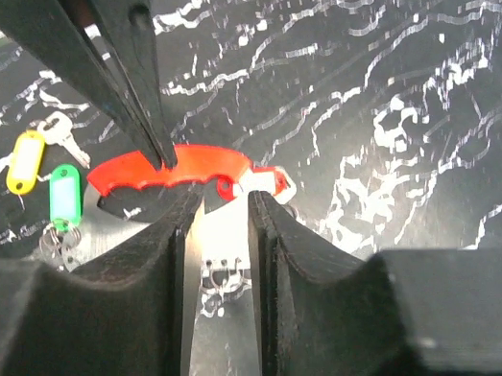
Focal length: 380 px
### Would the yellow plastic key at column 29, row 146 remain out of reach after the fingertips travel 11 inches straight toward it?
No.

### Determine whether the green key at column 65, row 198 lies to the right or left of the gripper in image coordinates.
Left.

